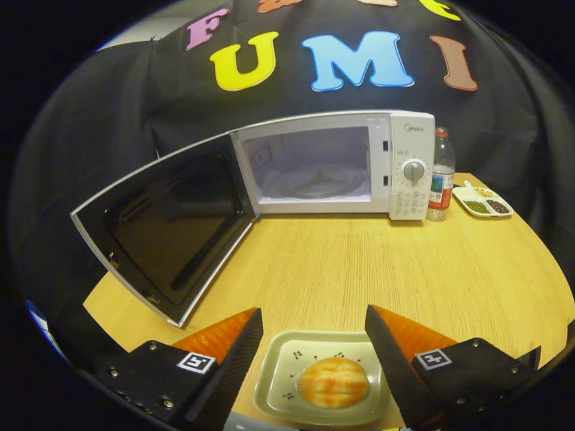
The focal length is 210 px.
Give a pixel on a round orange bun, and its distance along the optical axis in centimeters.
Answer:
(334, 382), 11.7 centimeters

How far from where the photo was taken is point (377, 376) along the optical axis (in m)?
0.15

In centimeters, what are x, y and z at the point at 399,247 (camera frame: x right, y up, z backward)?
(19.7, -6.3, -32.9)

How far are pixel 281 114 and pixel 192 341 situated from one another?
0.81 m

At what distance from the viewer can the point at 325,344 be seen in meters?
0.21

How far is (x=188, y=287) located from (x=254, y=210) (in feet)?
0.88

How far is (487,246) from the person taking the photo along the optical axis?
256mm

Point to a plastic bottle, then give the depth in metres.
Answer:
(441, 175), 0.314 metres

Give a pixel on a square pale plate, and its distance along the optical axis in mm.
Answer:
[283,381], 175 mm

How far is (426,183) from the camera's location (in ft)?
1.04

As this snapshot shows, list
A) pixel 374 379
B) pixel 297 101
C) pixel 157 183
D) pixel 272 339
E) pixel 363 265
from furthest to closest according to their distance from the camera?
pixel 297 101
pixel 363 265
pixel 157 183
pixel 272 339
pixel 374 379

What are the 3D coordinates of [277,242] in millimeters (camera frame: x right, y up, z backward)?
(-21, -61, -417)

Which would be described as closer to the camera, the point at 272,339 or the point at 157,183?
the point at 272,339

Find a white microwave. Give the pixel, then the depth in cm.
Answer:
[404,163], 31.0 cm

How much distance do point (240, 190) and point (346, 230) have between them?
0.830 ft

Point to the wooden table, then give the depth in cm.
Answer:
(385,265), 30.2 cm

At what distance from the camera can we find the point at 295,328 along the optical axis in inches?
9.65

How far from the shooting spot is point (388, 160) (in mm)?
333

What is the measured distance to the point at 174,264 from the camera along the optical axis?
0.946 ft

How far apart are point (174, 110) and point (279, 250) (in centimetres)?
95.1

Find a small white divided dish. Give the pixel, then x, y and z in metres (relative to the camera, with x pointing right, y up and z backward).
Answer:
(482, 201), at (0.486, 0.053, -0.357)

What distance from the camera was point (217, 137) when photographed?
1.213 ft

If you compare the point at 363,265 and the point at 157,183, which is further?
the point at 363,265
